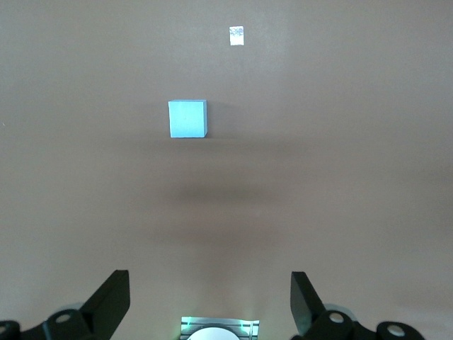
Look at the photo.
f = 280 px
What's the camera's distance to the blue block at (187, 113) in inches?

approximately 18.6 inches

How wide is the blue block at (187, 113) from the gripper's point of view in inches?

approximately 2.5 inches

